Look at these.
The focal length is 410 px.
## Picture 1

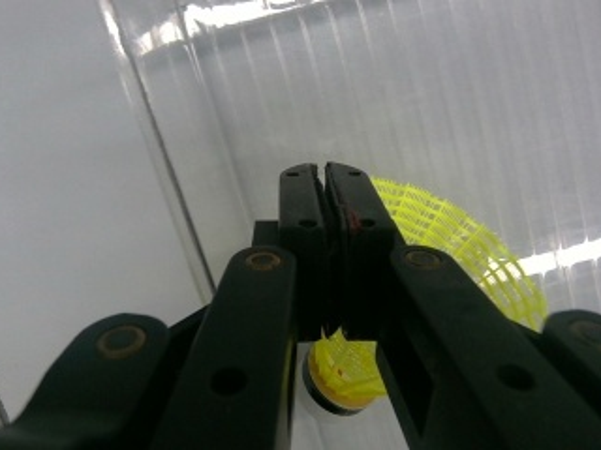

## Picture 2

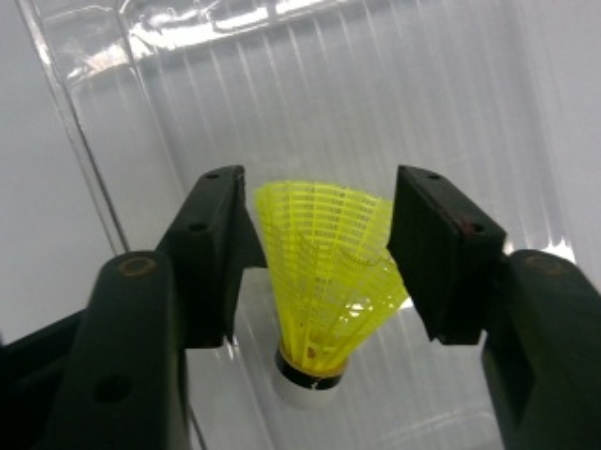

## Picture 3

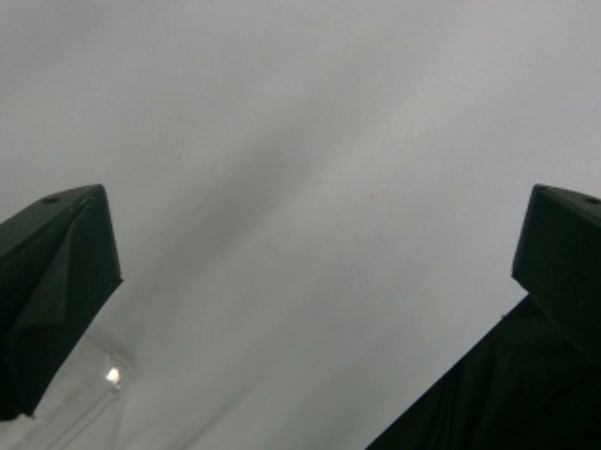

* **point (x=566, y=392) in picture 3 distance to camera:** 29.6 centimetres.
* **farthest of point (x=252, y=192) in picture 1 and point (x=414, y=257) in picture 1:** Point (x=252, y=192) in picture 1.
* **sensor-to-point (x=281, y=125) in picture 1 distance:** 14.6 centimetres.
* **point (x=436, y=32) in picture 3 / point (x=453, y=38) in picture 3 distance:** 0.8 centimetres.
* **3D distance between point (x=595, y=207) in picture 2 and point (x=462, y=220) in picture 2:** 13.3 centimetres.
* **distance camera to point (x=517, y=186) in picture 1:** 15.2 centimetres.
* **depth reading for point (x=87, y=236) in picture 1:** 14.9 centimetres.
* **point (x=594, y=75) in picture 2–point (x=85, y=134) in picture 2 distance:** 20.8 centimetres.
